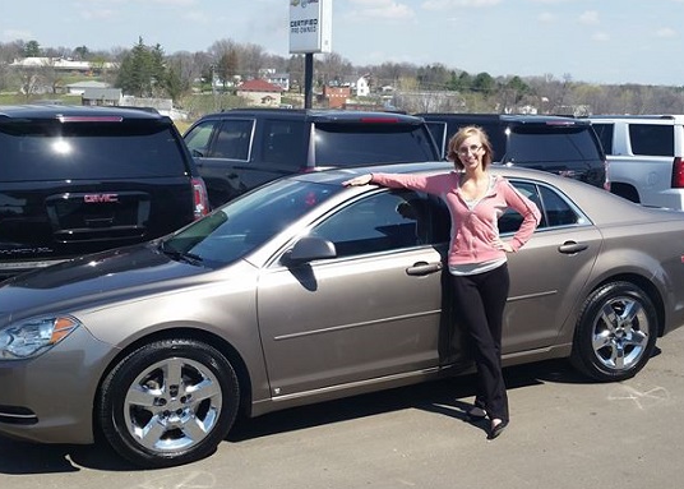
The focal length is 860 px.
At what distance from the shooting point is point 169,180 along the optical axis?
6815 millimetres

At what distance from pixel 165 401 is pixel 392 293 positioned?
138 cm

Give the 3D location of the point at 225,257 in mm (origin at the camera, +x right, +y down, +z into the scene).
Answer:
(-651, 71, 4783)

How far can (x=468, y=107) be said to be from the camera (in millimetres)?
26544

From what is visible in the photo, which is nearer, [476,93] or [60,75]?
[476,93]

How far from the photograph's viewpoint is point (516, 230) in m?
5.42

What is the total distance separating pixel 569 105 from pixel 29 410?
2423 centimetres

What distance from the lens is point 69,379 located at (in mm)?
4133

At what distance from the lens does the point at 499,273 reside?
4.86 meters

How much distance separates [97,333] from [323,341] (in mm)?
1206

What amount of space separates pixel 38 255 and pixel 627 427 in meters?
4.15

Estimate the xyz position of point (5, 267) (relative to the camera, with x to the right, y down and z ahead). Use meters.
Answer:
(-2.40, 0.16, 6.10)

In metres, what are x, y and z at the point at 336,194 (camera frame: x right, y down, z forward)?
(-0.03, -0.29, 4.99)

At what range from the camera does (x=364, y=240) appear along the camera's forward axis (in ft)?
16.2

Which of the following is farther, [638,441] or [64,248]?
[64,248]

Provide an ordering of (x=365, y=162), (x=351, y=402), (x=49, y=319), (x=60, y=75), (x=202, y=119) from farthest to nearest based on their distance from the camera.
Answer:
(x=60, y=75) > (x=202, y=119) > (x=365, y=162) > (x=351, y=402) > (x=49, y=319)

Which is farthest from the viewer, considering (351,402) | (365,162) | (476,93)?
(476,93)

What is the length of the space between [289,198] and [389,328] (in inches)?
41.1

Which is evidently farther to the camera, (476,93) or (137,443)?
(476,93)

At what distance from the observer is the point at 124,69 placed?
4462 cm

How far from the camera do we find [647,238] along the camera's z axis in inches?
229

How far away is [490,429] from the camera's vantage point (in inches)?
190

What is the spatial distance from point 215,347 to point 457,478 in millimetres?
1393
